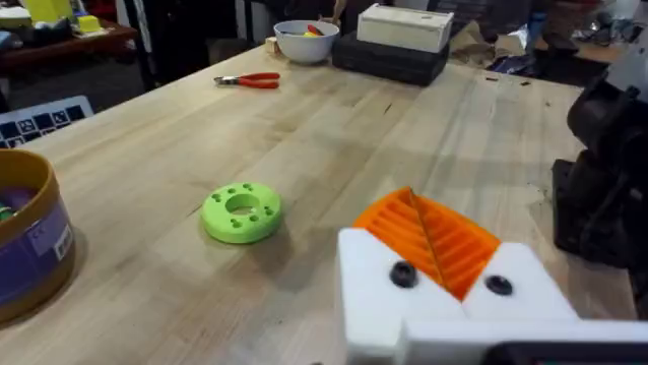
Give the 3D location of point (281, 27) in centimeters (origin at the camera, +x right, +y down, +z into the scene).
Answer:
(-10.1, -36.8, 88.5)

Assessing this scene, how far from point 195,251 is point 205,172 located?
147 millimetres

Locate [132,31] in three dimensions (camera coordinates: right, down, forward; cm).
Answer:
(-74.8, -59.1, 144.4)

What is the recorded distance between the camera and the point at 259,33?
2.269 meters

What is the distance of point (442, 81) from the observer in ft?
2.671

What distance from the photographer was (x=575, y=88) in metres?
0.819

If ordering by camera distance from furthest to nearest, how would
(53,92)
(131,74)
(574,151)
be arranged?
(131,74)
(53,92)
(574,151)

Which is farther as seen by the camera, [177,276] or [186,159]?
[186,159]

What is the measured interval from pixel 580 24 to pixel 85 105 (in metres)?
1.973

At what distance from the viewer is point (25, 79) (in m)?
3.092

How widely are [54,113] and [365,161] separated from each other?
133.5 centimetres

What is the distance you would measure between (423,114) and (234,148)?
0.344 meters

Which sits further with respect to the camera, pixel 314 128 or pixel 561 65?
pixel 561 65

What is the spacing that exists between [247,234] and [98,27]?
4.767 feet

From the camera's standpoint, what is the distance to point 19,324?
30.4cm

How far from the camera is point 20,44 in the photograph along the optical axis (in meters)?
1.234

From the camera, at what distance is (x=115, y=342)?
11.64 inches

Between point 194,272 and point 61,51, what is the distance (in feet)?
4.314

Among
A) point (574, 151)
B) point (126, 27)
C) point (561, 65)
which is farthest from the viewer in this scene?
point (126, 27)

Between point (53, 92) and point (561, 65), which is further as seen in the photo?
point (53, 92)

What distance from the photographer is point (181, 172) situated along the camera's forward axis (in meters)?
0.493

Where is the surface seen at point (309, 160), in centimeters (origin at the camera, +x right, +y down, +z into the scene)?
(-2.1, -3.2, 53.0)

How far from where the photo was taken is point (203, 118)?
2.049 feet
